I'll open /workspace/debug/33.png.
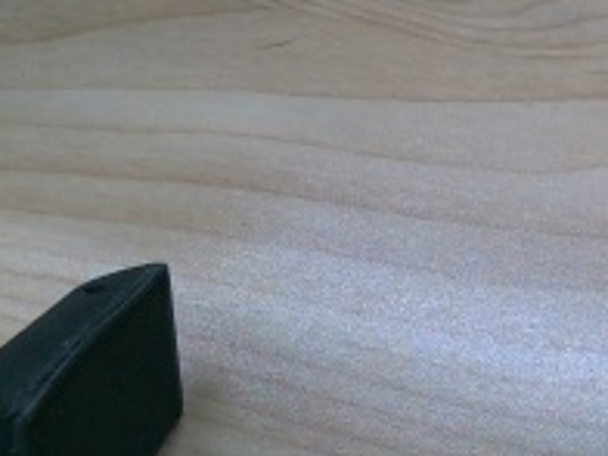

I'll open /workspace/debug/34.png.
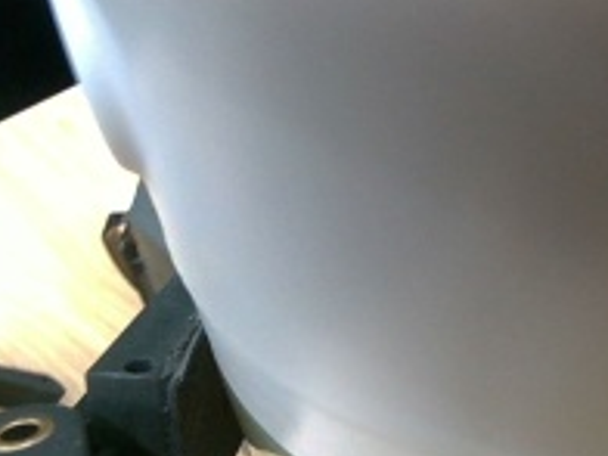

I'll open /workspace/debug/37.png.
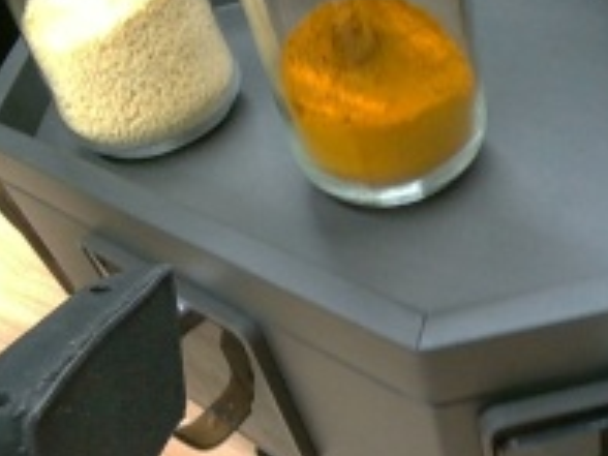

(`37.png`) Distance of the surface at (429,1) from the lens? 17.4 centimeters
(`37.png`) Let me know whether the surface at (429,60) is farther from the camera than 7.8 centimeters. yep
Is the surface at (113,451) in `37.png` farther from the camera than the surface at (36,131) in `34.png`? nope
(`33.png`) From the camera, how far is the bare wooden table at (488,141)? 7.5 centimeters
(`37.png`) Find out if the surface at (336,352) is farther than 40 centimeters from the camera nope
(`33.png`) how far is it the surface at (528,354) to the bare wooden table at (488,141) 2.6 centimeters
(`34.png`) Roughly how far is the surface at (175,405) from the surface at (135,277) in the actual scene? 34.4 centimeters
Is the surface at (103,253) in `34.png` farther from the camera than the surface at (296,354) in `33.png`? yep
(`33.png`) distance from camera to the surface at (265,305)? 6.7 centimeters
